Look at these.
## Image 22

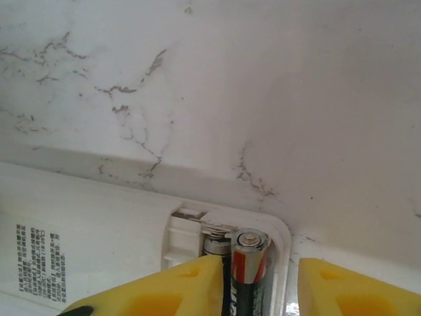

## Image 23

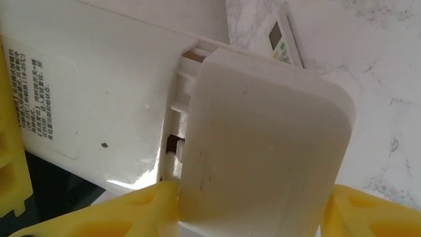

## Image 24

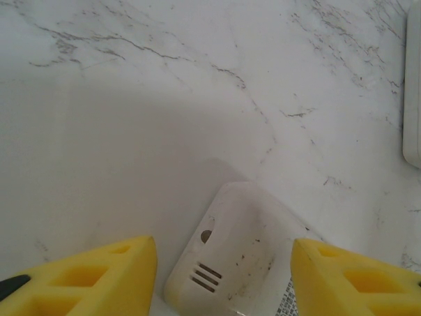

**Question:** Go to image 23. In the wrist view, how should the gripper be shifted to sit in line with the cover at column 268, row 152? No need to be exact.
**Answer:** The sideways and vertical offset from the gripper's axis to the cover at column 268, row 152 is 0.00 m to the right and 0.02 m up.

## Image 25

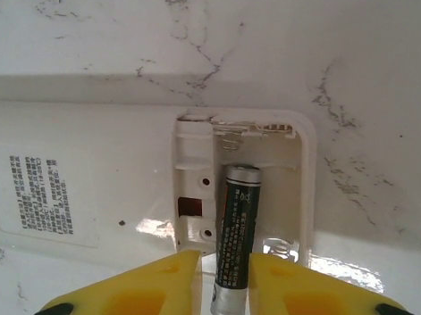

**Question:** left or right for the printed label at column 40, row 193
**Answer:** With respect to the fingers, the printed label at column 40, row 193 is located on the left.

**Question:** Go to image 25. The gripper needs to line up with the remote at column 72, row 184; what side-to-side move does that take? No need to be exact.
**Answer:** The off-center distance of the remote at column 72, row 184 from the gripper centerline is 0.05 m to the left.

